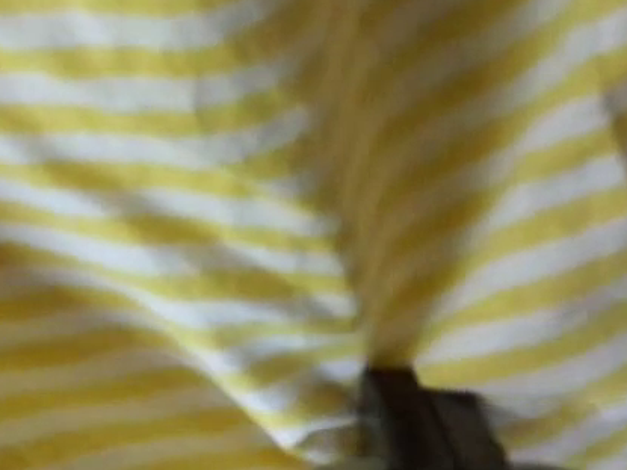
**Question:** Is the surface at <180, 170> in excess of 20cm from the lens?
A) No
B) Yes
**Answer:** A)

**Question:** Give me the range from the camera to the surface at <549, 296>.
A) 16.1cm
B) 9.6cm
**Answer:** A)

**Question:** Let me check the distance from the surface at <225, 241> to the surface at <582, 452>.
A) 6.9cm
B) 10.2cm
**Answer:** A)

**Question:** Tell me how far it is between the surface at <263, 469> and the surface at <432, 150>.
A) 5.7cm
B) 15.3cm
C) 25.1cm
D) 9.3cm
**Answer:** A)

